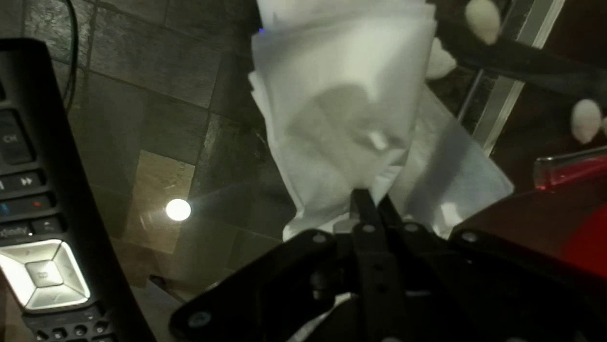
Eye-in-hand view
Operator: Camera-wise, the spot at (314, 253) or the spot at (115, 157), which is closer?
Robot: The spot at (314, 253).
Operator: Out of the spot at (387, 118) and the spot at (119, 176), which one is the farther away?
Robot: The spot at (119, 176).
Operator: Tell me if the spot at (359, 183) is farther away than the spot at (60, 81).
Robot: No.
Operator: The spot at (228, 118) — depth?
Robot: 930 millimeters.
